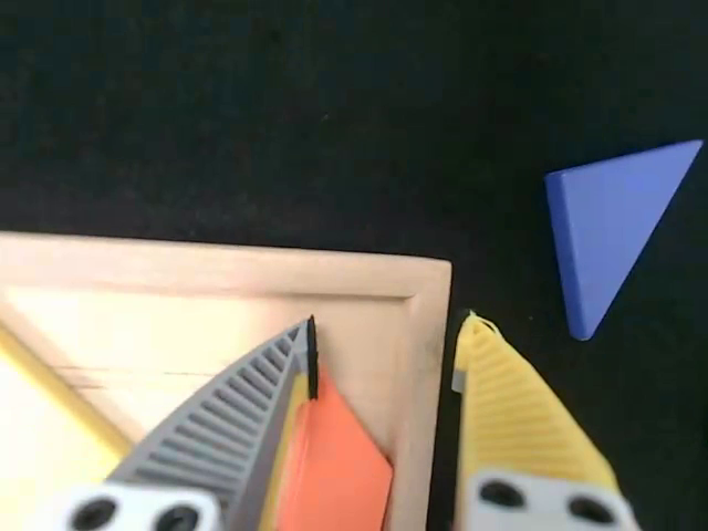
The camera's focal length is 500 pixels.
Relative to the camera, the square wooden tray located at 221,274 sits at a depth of 4.7 inches.
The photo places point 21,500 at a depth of 4.6 inches.
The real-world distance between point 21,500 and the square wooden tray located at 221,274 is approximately 2.8 inches.
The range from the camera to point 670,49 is 5.4 inches.
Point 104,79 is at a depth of 4.3 inches.
